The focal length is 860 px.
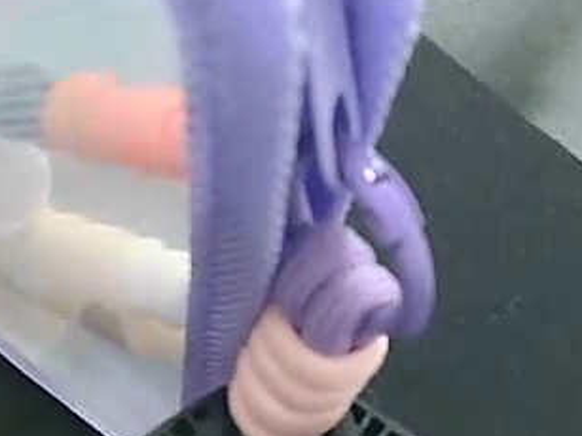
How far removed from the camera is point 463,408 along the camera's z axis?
277mm

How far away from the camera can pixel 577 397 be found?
0.293 metres

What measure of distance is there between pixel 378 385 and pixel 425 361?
22 millimetres

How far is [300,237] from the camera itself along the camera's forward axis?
0.105 meters

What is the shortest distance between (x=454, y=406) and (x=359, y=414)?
16.4 centimetres

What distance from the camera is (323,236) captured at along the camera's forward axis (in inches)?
4.06

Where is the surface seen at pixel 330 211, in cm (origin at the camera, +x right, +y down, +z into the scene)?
(0.5, -0.1, 10.1)

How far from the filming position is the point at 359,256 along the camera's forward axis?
3.98 inches

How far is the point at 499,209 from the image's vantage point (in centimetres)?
34.6

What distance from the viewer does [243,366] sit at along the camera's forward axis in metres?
0.119

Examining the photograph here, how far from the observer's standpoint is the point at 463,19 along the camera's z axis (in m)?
0.548

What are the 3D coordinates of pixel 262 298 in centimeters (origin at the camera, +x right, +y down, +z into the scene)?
(-0.4, 1.1, 11.3)

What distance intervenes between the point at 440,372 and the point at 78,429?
0.119 metres

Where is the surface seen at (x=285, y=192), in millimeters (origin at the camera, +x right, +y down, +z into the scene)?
(-1, -3, 102)

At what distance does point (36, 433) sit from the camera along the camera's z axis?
0.232m

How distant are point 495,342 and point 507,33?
0.300 m
